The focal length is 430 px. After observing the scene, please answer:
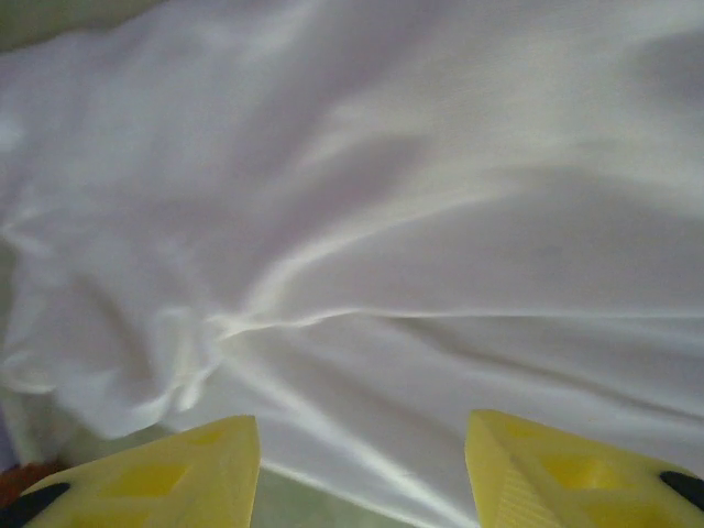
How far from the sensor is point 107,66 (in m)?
0.208

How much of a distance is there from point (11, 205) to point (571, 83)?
0.358 metres

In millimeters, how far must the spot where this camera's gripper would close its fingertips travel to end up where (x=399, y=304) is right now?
74

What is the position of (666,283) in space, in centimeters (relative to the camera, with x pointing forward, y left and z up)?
(11.6, -8.5, -0.5)

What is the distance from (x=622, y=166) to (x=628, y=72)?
2.4 cm

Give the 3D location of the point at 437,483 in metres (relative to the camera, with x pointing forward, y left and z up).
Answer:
(0.177, -0.034, -0.091)

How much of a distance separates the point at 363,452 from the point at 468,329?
0.084 m

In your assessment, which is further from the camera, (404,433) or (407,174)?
(404,433)

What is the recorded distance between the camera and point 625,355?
0.127 metres

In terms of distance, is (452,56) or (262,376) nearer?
(452,56)

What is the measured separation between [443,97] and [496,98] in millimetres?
16

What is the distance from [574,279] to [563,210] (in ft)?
0.070

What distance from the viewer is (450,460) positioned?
170 mm

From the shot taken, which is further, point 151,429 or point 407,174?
point 151,429

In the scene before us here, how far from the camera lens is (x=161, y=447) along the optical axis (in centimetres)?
7.5

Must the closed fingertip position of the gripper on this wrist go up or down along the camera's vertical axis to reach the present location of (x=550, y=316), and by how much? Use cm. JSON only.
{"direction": "up", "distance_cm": 2.0}

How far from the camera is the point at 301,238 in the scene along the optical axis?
0.177 metres

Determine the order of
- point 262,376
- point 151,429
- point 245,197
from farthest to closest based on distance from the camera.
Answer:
point 151,429
point 262,376
point 245,197

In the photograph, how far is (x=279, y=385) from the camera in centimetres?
20.9

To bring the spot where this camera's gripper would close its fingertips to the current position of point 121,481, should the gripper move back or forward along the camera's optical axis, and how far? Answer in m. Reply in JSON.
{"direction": "back", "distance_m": 0.025}

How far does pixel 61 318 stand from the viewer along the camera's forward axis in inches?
12.09

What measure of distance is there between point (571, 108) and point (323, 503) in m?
0.208

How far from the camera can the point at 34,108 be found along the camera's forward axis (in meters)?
0.253

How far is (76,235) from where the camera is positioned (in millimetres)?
269

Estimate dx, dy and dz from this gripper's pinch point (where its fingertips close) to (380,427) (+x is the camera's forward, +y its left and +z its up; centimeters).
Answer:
(9.1, -0.9, -3.4)

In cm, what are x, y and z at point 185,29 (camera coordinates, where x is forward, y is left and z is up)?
(17.7, 7.1, 9.8)

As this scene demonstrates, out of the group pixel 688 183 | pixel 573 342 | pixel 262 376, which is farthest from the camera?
pixel 262 376
